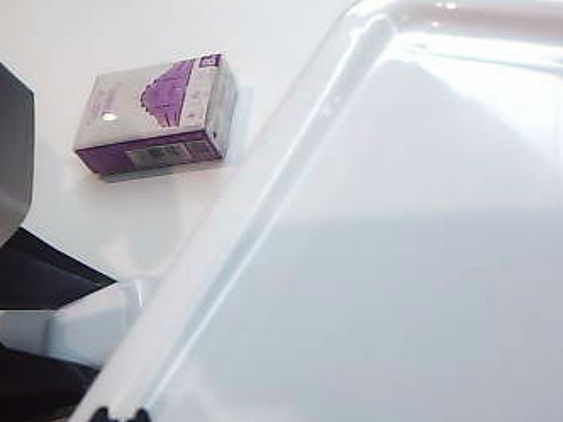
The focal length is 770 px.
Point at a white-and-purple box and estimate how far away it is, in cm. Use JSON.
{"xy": [150, 117], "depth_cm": 38.1}
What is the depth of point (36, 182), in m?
0.43
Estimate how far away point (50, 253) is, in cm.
33.2
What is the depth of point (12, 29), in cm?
55.6
